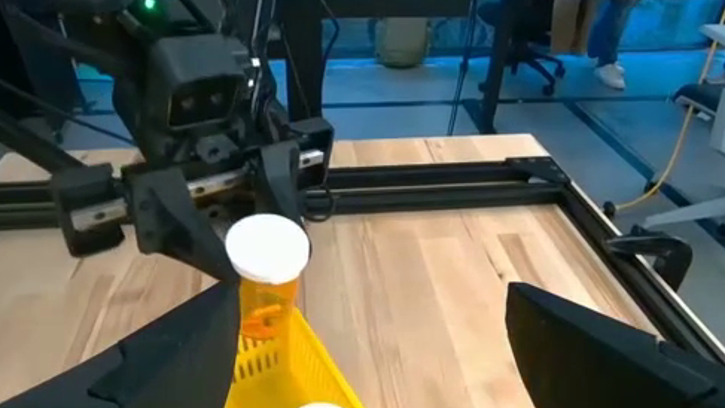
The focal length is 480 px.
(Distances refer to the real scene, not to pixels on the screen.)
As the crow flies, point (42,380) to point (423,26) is 3.20 meters.
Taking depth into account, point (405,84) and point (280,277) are 3.16 meters apart.
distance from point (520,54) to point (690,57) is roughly 1.50 meters
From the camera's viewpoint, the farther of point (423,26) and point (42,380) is point (423,26).
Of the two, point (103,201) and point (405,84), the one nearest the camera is point (103,201).
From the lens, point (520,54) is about 3.17 meters away.
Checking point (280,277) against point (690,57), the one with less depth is point (280,277).
